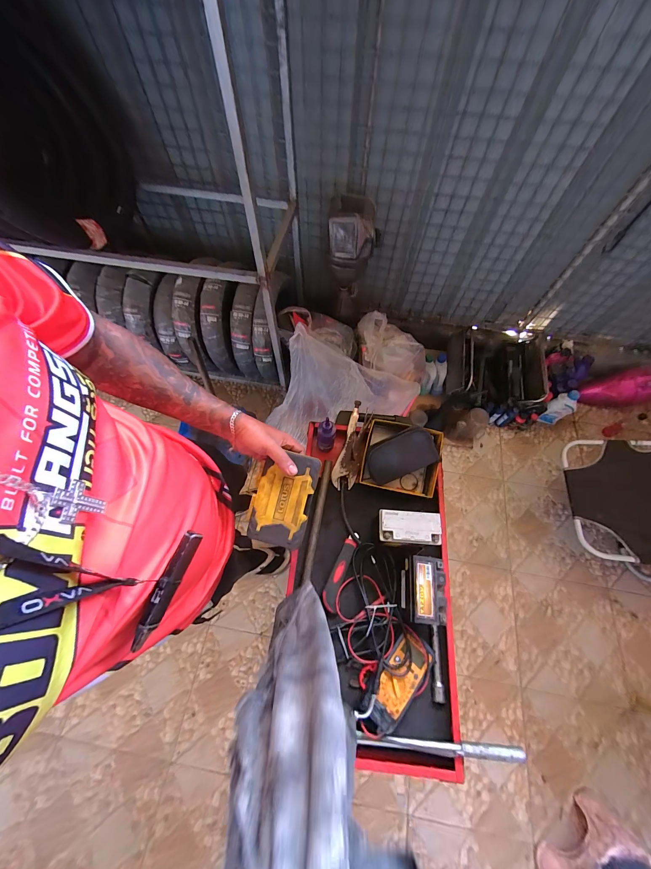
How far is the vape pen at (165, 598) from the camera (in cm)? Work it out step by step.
Opposite edges: (193, 532), (133, 652)
Physical size across the view: about 13.8 cm
Size in pixels = sqrt((193 - 133)^2 + (652 - 532)^2) = 134 px
Focal length: about 300 px
Depth = focal length * physical size / size in pixels = 300 * 13.8 / 134 = 30.9 cm
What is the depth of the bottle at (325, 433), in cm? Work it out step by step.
Opposite edges: (326, 417), (324, 452)
Physical size across the view: about 8.4 cm
Size in pixels = sqrt((326 - 324)^2 + (452 - 417)^2) = 35 px
Depth = focal length * physical size / size in pixels = 300 * 8.4 / 35 = 72.0 cm
